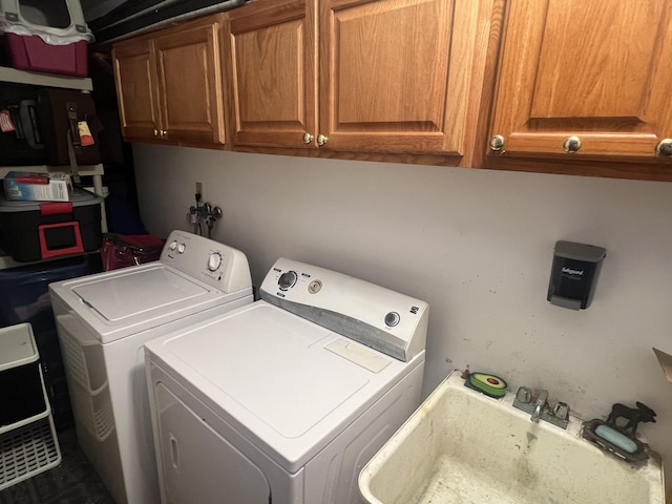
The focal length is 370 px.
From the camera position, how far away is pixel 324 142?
1.08 m

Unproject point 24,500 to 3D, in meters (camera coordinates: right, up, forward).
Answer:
(-1.41, -1.13, 1.70)

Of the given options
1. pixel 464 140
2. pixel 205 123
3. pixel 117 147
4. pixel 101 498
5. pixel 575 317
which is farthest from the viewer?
pixel 117 147

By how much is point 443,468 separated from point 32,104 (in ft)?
8.22

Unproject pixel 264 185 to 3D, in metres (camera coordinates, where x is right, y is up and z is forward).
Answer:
(-0.36, 0.33, 1.85)

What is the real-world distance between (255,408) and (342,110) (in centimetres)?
82

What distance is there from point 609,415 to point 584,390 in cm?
8

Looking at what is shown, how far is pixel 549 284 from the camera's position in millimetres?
1052

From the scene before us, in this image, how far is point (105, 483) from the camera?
5.72ft

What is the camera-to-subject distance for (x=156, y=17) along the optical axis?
4.94 feet

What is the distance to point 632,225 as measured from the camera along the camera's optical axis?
3.10ft

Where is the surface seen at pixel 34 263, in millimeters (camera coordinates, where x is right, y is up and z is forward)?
(-1585, -58, 1964)

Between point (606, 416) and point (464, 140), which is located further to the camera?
point (606, 416)

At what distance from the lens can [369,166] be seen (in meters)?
1.42

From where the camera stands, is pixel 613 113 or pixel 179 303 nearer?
pixel 613 113

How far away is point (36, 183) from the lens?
1793mm

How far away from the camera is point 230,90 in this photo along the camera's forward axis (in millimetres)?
1296

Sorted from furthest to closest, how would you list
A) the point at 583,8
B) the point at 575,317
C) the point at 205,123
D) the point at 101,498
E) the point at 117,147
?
1. the point at 117,147
2. the point at 101,498
3. the point at 205,123
4. the point at 575,317
5. the point at 583,8

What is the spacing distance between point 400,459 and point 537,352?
1.75ft

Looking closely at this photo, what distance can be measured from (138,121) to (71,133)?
17.1 inches

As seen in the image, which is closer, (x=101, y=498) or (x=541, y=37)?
(x=541, y=37)

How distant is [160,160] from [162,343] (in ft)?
5.43

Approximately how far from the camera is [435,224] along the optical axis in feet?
4.24
